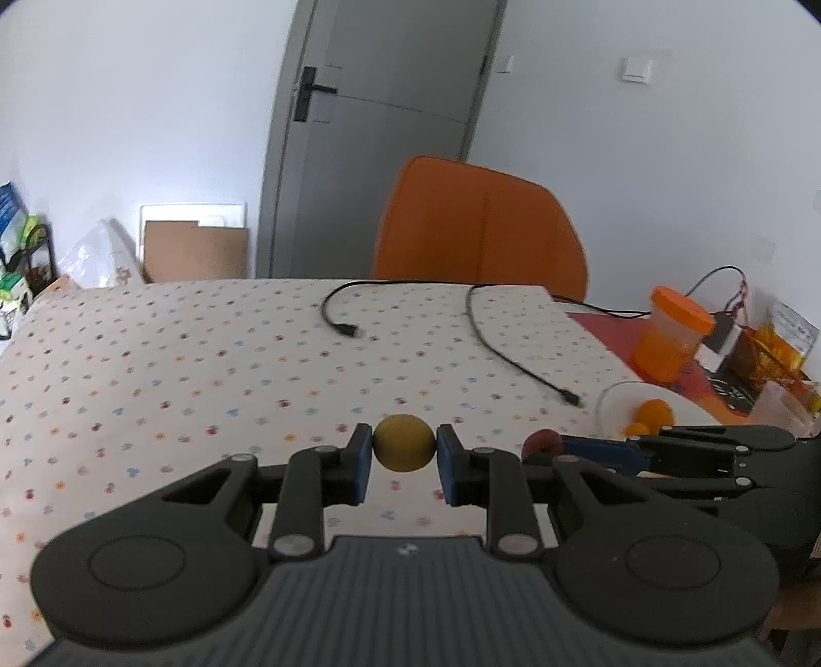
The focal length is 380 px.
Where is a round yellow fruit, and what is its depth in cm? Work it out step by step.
Position in the image: (404, 443)
Edges: (404, 414), (404, 472)
Size in the image = 472 - 414 = 58 px
Actual size ≈ 2.3 cm
Distance = focal length × actual size / size in the image = 380 × 2.3 / 58 = 15.1 cm
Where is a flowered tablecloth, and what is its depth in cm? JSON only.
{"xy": [206, 370], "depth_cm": 26.2}
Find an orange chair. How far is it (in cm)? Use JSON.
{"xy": [483, 231], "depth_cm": 70.8}
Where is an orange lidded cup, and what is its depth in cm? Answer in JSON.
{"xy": [672, 334], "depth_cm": 39.6}
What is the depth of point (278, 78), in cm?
110.7
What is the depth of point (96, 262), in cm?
99.3
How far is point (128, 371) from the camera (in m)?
0.24
